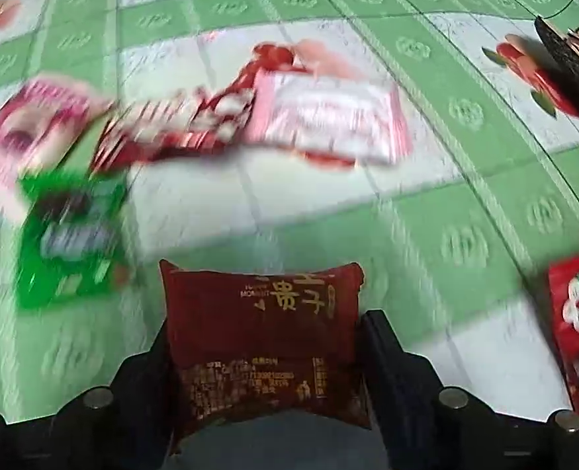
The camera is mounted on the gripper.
**Checking: how far is pixel (289, 233) from my camera right now? [cm] Answer in JSON.**
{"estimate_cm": 14.8}

**If I'm looking through this camera, how far away is the dark red foil snack packet seen at (264, 344)? [cm] Answer in JSON.**
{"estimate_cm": 9.4}

**what depth is pixel (375, 254) at
[cm] Answer in JSON.**
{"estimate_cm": 14.7}

**Given 9 cm, is pixel (20, 146) nearer the camera than that? Answer in JSON.**
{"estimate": false}

**What is the distance between the camera and pixel (16, 75)? [cm] Answer in JSON.**
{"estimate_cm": 18.9}

**Going by depth from the camera, is pixel (495, 157) the nearer one relative to pixel (410, 17)? Answer in JSON.**
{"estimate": true}

**Camera distance of pixel (484, 443)? [cm] Answer in JSON.**
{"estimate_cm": 6.4}

